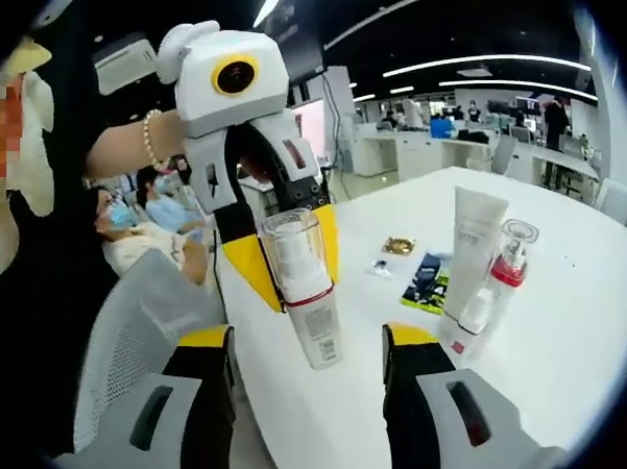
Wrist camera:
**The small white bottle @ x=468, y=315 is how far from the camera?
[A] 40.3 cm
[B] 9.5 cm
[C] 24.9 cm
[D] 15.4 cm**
D

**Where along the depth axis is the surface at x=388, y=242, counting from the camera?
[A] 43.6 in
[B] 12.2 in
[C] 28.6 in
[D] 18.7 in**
D

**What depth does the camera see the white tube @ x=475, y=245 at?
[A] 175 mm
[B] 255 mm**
A

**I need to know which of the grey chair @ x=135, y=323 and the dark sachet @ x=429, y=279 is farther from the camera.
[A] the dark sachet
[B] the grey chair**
A

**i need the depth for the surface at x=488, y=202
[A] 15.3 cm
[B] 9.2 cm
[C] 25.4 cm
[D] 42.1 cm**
A

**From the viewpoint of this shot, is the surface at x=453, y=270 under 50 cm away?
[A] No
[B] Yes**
B

